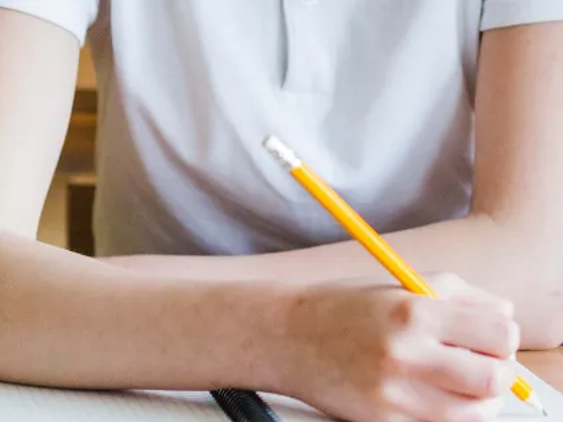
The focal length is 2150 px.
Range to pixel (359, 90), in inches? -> 45.6 in or so.
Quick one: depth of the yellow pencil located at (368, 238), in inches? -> Roughly 35.1 in from the viewpoint.
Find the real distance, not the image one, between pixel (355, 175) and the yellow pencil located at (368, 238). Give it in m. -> roughly 0.268 m
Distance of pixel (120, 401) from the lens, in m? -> Looks like 0.921 m.
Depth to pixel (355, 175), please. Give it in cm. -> The camera is 115.7 cm from pixel (355, 175).
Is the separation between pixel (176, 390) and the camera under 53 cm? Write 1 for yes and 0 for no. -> 0
